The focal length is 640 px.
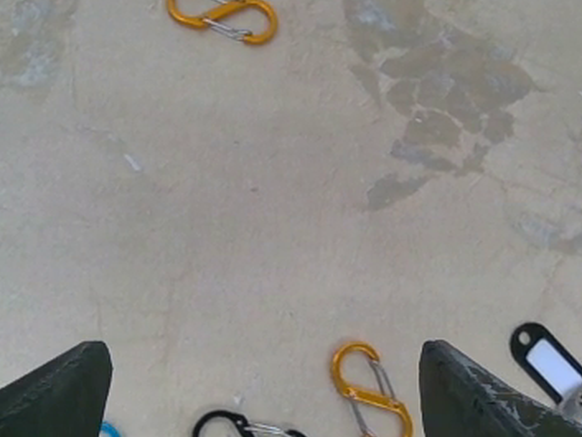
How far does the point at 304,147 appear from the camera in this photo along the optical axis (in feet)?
0.970

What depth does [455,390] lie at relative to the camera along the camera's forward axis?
0.373 feet

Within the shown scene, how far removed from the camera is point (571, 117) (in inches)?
13.14

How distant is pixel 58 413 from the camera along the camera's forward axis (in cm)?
11.4

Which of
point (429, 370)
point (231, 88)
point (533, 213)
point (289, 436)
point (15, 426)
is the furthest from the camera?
point (533, 213)

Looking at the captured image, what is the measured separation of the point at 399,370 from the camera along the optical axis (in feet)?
0.923

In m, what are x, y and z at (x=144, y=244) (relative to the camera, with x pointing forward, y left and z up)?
(0.269, 0.061, -0.011)

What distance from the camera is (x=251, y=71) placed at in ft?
0.979

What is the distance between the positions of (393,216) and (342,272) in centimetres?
3.7

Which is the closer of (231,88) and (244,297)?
(244,297)

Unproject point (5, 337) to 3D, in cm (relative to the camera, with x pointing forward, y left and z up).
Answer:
(24.8, 11.1, -4.6)

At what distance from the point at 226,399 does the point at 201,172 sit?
98 mm

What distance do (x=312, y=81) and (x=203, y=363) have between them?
0.139 meters

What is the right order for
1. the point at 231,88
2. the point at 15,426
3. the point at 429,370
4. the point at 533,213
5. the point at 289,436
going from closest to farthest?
the point at 15,426 < the point at 429,370 < the point at 289,436 < the point at 231,88 < the point at 533,213

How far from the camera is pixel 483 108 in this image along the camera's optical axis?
323 millimetres

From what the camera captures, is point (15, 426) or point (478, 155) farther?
point (478, 155)

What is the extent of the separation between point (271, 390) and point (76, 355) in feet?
0.486

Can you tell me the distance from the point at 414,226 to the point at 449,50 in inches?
3.75

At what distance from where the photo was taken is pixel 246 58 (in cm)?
29.9

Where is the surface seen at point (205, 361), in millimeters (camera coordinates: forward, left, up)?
(263, 35, -59)

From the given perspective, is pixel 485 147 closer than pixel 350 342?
No

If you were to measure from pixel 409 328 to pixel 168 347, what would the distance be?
10.7cm

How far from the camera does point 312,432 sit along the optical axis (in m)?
0.266
